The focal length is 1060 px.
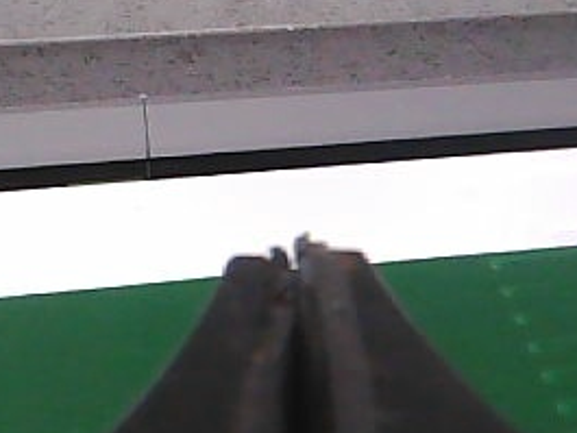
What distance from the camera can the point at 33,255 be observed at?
1.838 feet

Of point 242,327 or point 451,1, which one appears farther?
point 451,1

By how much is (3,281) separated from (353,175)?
0.203m

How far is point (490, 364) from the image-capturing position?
40.5 centimetres

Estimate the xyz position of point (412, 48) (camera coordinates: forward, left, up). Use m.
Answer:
(0.578, -0.068, 0.091)

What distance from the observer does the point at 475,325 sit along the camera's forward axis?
0.420 metres

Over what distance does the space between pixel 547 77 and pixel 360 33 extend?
115mm

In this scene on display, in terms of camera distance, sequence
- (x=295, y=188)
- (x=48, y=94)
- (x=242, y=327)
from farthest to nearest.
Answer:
(x=295, y=188) > (x=48, y=94) > (x=242, y=327)

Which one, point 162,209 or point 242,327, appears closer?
point 242,327

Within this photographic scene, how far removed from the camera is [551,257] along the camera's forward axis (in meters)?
0.452

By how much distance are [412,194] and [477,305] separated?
18.0cm

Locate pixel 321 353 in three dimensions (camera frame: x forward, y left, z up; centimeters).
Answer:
(9.8, -0.3, -1.2)

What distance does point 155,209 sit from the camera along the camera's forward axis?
0.591m

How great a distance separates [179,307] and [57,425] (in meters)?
0.069

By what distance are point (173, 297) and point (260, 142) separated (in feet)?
0.656

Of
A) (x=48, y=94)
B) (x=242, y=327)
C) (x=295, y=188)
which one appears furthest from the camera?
(x=295, y=188)

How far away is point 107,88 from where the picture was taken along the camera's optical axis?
0.571m

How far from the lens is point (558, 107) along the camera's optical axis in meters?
0.625

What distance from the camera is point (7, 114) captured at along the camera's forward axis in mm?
579

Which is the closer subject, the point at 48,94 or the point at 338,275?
the point at 338,275

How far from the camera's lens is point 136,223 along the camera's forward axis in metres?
0.582

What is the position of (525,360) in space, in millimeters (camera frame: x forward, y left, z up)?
(407, -88, -52)
